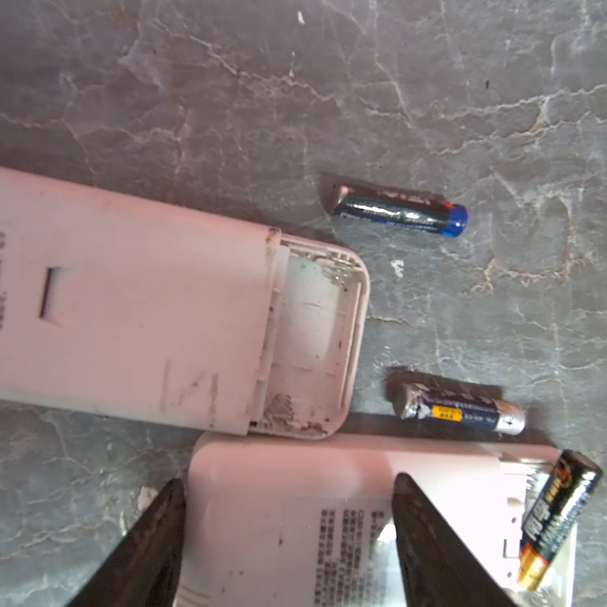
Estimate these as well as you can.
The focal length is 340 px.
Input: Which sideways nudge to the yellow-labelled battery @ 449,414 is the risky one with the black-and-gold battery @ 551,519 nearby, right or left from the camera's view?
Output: Right.
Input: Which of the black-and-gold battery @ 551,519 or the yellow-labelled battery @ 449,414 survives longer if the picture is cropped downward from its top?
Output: The black-and-gold battery.
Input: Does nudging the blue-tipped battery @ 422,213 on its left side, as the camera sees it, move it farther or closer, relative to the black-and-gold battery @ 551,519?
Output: Closer.
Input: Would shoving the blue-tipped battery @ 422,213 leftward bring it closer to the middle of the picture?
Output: Yes.
